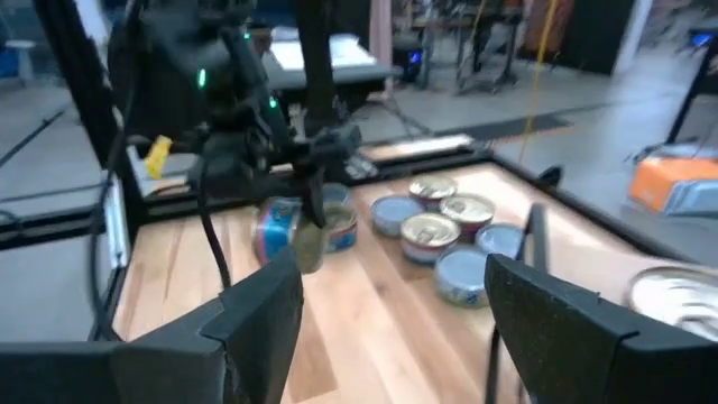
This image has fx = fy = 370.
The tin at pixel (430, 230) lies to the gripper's right.
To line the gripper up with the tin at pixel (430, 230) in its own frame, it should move 82 mm to the right and 166 mm down.
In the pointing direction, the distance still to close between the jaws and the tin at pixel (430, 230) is 383 mm.
